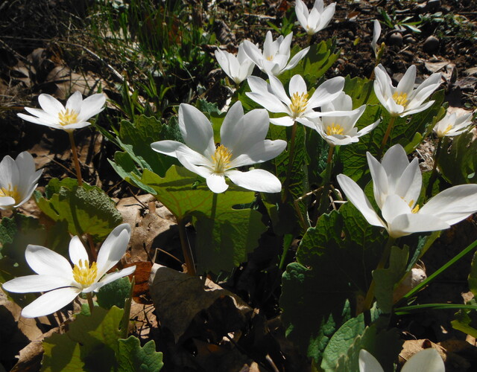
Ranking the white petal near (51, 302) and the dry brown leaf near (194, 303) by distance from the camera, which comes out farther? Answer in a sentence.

That's the dry brown leaf.

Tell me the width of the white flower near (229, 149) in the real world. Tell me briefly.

4.9 centimetres wide.

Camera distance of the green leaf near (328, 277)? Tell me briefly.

Around 26.3 centimetres.

